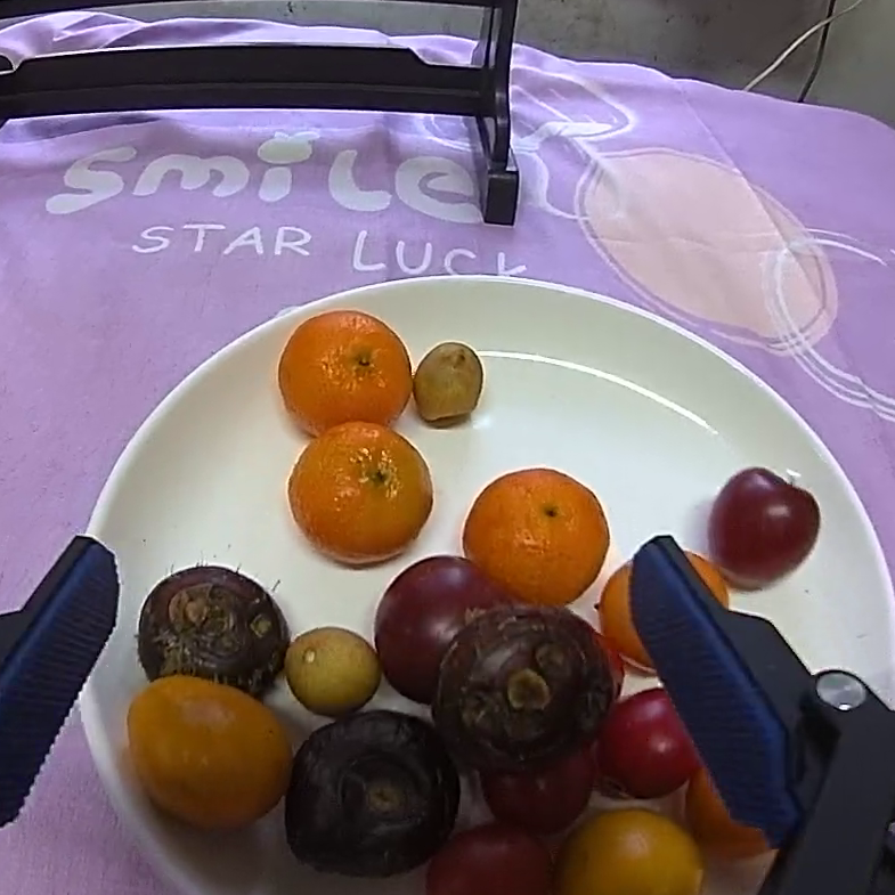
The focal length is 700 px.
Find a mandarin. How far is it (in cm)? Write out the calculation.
Pixel: (347, 367)
Edges: (278, 379), (410, 360)
Span in the image = sqrt((410 - 278)**2 + (379 - 360)**2) = 133 px
True span ~ 4.5 cm
Depth = focal length * true span / span in the image = 700 * 4.5 / 133 = 23.7 cm
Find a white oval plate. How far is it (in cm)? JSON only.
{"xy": [594, 388], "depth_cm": 26.3}
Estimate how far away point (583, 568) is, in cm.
19.2
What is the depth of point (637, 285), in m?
0.333
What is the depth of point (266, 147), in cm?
39.9
